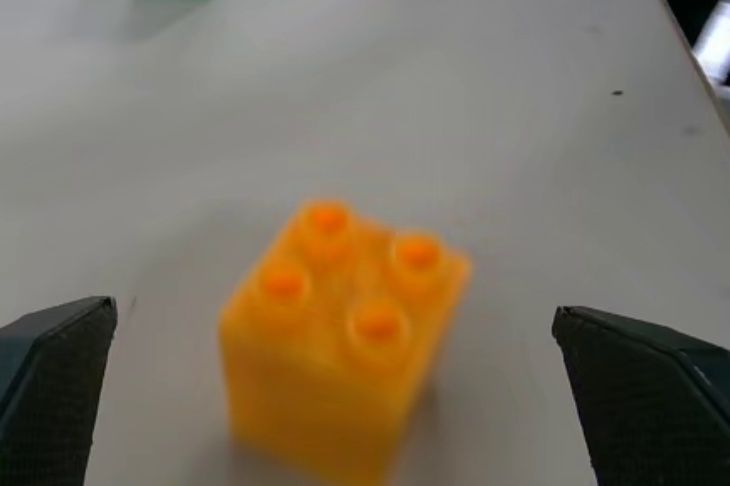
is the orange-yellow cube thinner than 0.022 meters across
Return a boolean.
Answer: False
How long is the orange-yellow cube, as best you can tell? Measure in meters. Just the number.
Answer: 0.050
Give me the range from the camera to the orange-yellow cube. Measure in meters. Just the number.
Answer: 0.110
